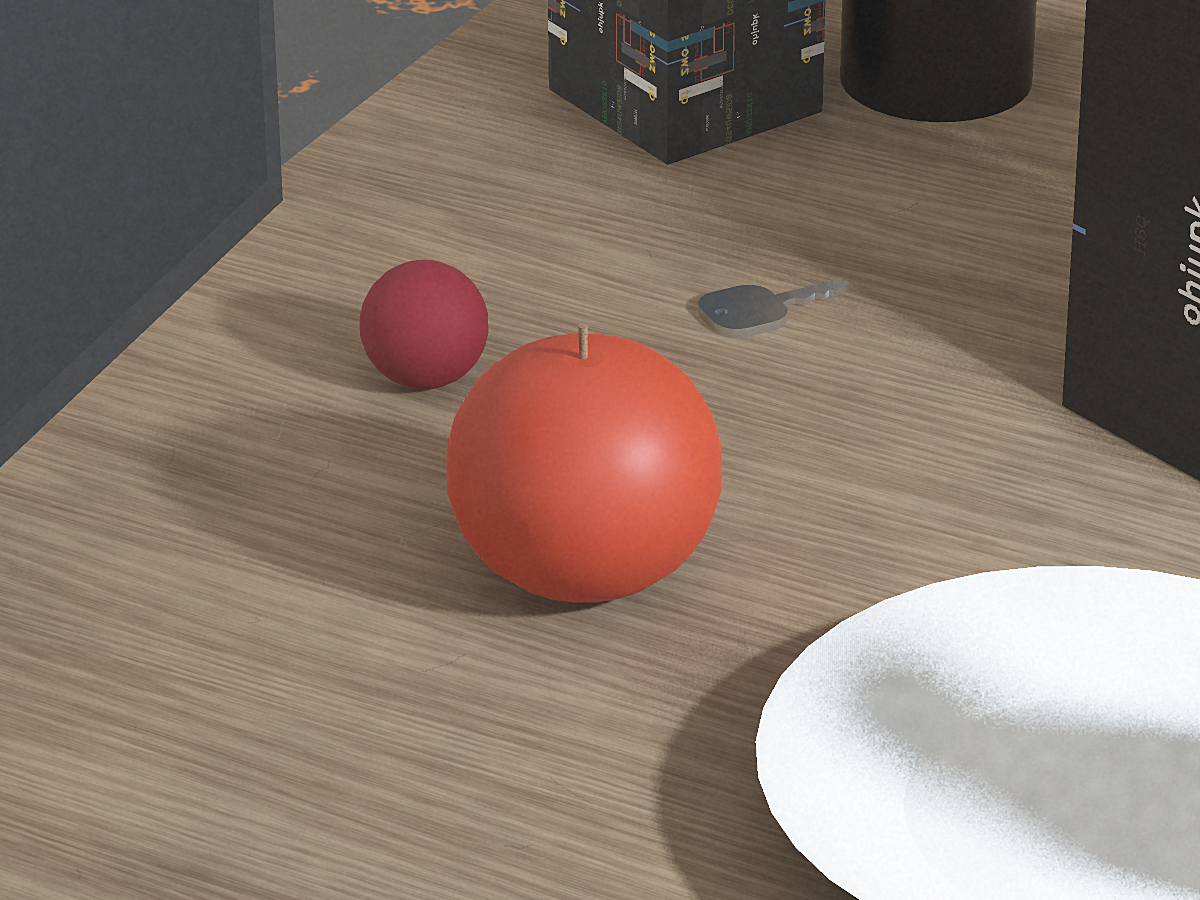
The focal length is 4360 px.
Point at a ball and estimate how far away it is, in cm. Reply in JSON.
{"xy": [423, 324], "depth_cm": 132.3}
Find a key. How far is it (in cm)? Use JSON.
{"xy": [758, 307], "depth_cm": 138.5}
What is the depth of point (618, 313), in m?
1.389
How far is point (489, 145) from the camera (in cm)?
148.7
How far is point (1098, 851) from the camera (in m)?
1.139
